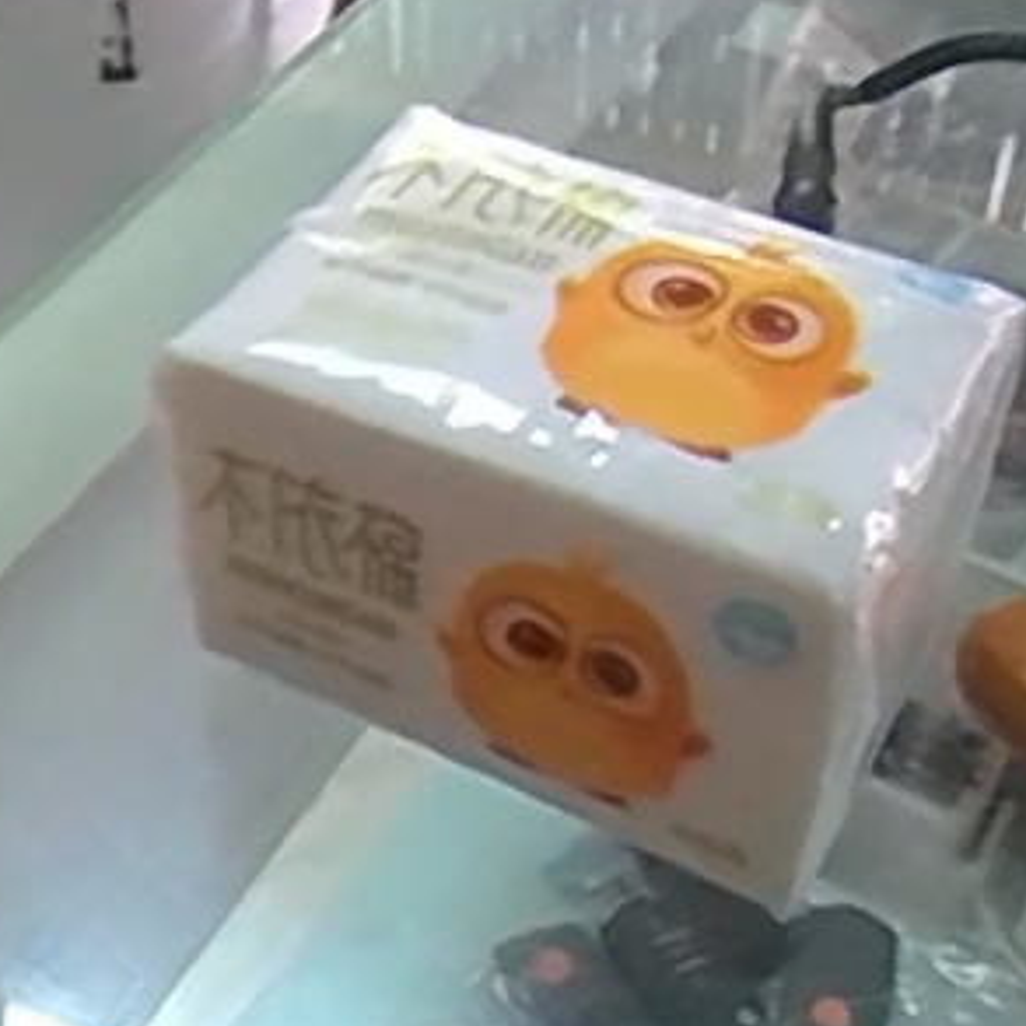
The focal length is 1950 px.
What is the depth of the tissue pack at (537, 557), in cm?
32.4
